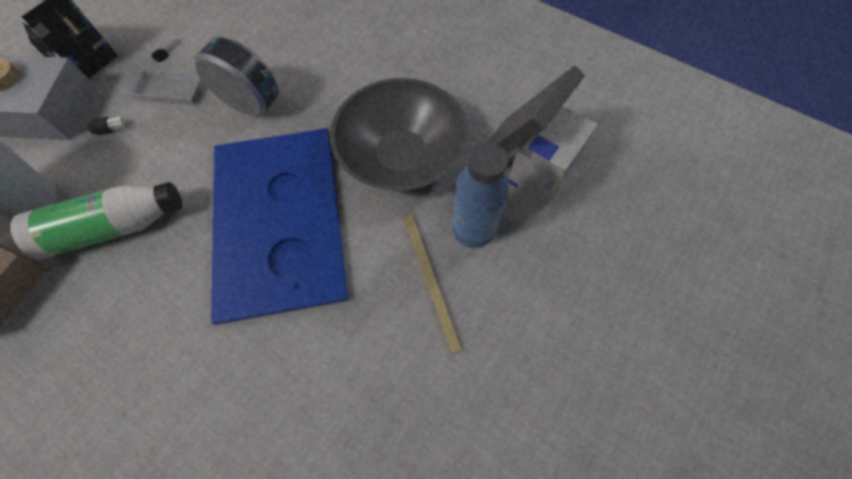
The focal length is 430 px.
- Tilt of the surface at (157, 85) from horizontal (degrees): 1 deg
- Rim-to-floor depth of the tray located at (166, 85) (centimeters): 0.8 cm
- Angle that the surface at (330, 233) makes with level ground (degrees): 0 deg
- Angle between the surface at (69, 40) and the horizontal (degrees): 90 deg
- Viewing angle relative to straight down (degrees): 24 deg
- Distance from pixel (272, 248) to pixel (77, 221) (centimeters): 17.8 cm
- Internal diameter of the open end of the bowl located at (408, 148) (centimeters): 13.7 cm
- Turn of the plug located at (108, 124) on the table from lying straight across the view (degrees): 14 deg
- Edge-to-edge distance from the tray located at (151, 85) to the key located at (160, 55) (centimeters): 2.5 cm
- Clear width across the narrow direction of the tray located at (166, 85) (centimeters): 3.3 cm
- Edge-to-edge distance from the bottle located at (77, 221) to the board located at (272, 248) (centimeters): 3.0 cm
